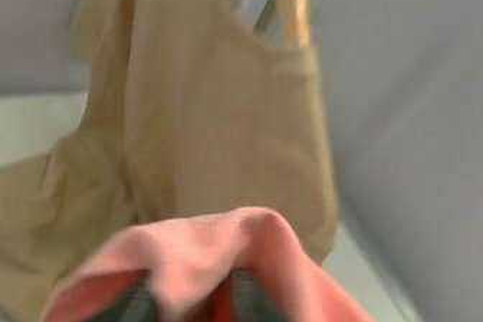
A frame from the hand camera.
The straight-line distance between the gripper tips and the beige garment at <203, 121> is 37.2 cm.
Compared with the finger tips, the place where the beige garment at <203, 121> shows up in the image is higher.
